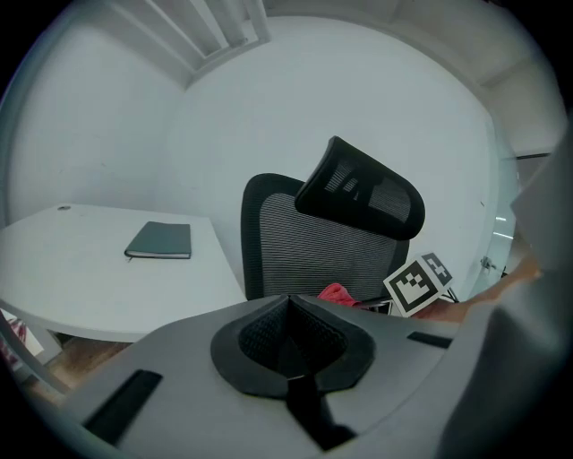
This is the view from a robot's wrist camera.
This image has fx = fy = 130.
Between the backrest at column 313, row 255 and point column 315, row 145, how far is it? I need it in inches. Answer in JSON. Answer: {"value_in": 20.4}
